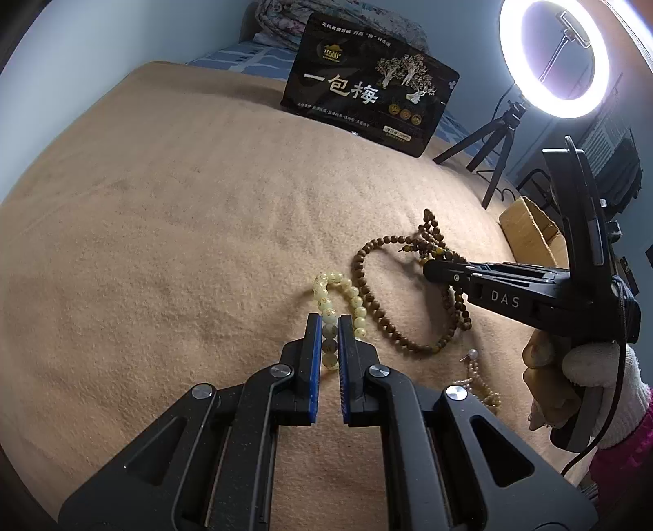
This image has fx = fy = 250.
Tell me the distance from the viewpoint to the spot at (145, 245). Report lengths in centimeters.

13.6 centimeters

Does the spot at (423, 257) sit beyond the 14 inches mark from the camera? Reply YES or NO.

NO

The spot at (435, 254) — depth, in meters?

0.208 meters

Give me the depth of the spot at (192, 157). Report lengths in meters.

0.196 meters

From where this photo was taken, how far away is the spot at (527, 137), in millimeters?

1427 millimeters

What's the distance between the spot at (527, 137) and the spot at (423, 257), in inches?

88.1 inches

